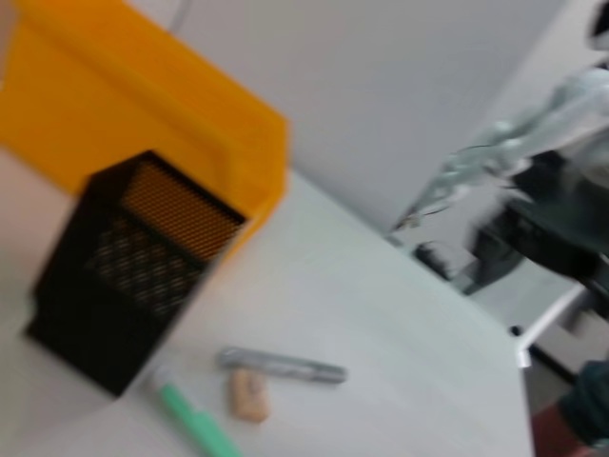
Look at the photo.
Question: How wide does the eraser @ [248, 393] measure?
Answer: around 25 millimeters

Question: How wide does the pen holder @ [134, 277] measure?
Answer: around 70 millimeters

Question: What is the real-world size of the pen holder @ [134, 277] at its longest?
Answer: around 122 millimeters

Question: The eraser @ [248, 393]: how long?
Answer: around 35 millimeters

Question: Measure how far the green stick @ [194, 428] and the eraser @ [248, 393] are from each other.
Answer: around 51 millimeters

